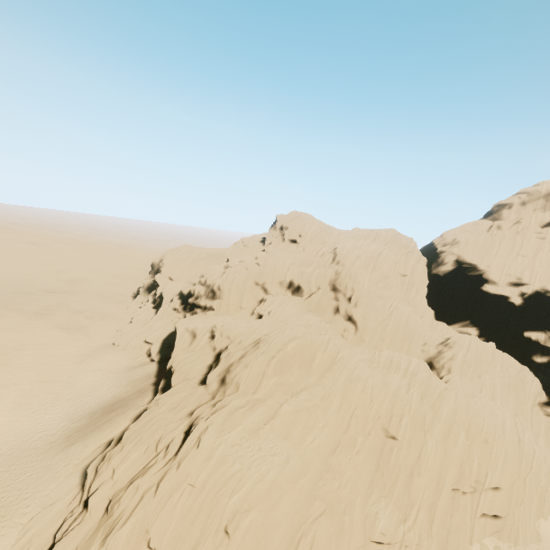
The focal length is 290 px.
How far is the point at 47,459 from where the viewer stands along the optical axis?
24.0m

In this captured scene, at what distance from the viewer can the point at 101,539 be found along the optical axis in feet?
50.4

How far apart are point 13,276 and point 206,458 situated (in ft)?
309

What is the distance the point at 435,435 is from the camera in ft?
83.3

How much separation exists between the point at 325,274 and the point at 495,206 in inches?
1473

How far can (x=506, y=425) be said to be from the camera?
28.6 metres

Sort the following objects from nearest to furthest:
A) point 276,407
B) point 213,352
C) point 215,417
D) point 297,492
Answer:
point 297,492
point 215,417
point 276,407
point 213,352

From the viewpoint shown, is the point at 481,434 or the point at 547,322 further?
the point at 547,322

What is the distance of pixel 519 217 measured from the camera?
4935 cm

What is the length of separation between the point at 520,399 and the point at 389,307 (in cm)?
1919

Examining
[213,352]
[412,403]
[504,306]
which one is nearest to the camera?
[412,403]

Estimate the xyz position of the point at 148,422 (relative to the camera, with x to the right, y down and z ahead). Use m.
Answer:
(-9.75, 11.39, 22.25)

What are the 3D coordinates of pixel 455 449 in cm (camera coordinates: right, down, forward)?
(1608, 1555, 2524)

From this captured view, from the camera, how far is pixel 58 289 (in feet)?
236

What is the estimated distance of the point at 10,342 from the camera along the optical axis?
37.3 metres

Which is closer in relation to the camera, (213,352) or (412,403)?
(412,403)

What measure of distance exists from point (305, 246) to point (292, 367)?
92.2 feet

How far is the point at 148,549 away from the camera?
1500 centimetres

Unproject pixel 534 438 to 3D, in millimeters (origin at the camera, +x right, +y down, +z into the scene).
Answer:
(29314, 18551, 31964)

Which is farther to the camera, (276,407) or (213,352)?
(213,352)

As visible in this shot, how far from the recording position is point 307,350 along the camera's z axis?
26894 mm

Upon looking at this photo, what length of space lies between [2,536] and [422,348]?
45.1 m

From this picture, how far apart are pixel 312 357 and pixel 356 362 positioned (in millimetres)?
5096
